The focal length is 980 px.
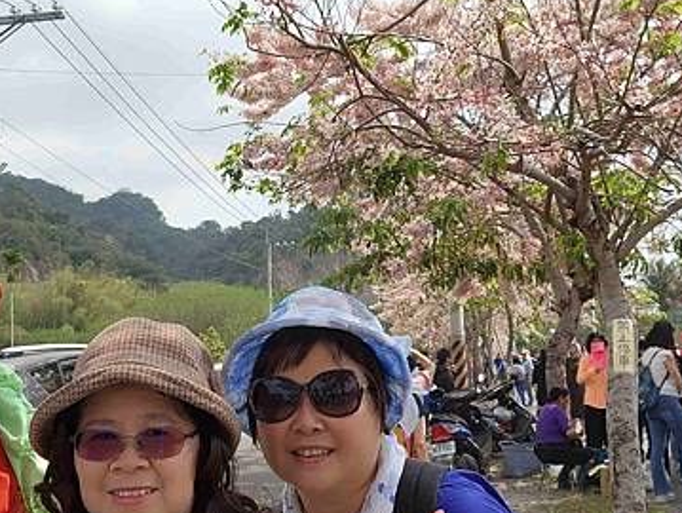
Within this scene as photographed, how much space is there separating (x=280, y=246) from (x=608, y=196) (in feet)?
144

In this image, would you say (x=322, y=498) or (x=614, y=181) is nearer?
(x=322, y=498)

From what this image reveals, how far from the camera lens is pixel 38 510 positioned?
1.98m

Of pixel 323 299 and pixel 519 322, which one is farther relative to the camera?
pixel 519 322

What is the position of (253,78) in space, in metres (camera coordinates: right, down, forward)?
(-0.88, -1.78, 9.88)

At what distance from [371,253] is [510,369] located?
16769 mm

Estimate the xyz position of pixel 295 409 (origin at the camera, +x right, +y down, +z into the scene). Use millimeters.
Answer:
(-86, 287, 1828)

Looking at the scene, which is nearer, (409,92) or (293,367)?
(293,367)

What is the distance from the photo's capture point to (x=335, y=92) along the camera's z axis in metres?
8.62

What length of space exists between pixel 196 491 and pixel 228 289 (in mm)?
61789

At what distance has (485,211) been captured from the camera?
386 inches

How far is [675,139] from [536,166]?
1.25 meters

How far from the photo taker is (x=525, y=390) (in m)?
25.1

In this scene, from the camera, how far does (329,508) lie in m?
1.80

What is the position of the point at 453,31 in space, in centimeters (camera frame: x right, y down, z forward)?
(81, -163, 728)

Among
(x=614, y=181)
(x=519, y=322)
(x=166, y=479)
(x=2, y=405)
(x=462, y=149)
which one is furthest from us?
(x=519, y=322)

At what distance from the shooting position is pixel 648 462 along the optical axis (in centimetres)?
1107

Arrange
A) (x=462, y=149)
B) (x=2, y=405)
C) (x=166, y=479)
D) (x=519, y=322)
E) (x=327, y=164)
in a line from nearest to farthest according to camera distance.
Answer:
(x=166, y=479), (x=2, y=405), (x=462, y=149), (x=327, y=164), (x=519, y=322)

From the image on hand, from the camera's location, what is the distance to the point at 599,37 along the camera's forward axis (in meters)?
7.77

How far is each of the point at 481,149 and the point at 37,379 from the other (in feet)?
13.8

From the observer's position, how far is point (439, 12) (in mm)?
8349

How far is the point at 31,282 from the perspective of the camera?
68026 millimetres

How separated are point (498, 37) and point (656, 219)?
6.48 ft
